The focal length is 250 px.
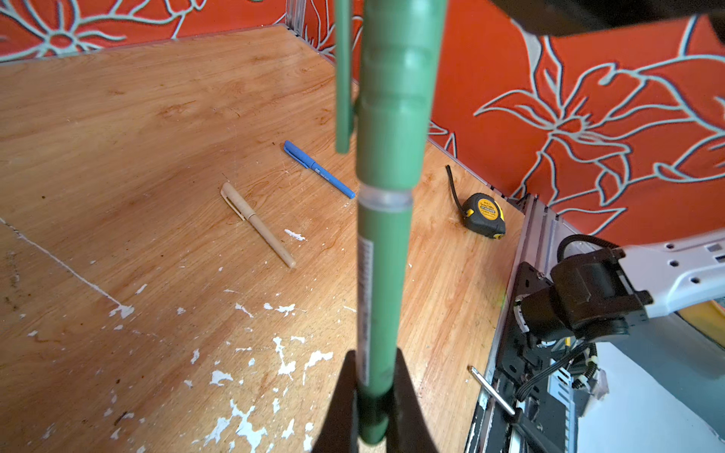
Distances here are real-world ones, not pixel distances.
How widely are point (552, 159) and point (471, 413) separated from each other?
488 mm

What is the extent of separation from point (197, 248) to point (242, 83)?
1.041ft

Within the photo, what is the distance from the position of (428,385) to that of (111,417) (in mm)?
289

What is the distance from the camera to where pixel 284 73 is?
52.4 cm

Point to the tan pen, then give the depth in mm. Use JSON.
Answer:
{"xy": [257, 225], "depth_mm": 317}

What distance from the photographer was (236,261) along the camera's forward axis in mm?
294

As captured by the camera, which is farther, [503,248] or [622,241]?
[622,241]

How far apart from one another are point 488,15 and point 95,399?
709mm

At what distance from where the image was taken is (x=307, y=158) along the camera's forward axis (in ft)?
1.316

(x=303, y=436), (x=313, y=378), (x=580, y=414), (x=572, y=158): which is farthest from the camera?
(x=572, y=158)

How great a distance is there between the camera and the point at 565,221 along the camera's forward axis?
1.917 ft

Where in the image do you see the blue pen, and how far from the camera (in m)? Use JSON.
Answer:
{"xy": [317, 170], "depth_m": 0.400}

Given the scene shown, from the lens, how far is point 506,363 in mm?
334

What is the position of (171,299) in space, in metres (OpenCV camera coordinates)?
(-0.197, 0.077, 0.254)

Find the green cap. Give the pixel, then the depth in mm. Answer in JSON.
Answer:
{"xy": [395, 98], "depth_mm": 42}

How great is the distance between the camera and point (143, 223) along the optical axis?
283 mm

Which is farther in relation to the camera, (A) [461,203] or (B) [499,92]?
(B) [499,92]

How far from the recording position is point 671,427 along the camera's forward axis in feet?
1.224

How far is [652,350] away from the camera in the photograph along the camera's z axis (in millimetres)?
439

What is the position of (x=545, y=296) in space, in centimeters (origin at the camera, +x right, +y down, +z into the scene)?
(23.4, 9.8, 33.6)
